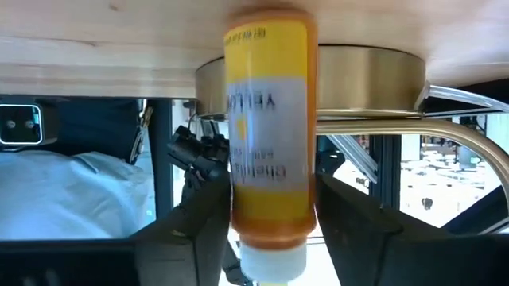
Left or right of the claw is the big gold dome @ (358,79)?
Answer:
Right.
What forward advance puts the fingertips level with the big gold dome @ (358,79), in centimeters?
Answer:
3.0 cm.
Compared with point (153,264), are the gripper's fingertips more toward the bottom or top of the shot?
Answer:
Top.
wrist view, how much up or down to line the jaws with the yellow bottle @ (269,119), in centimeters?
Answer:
Up 3.3 cm.
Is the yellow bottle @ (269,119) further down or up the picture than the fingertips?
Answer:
Up.
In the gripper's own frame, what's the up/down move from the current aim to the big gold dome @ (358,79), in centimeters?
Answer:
Up 4.1 cm.
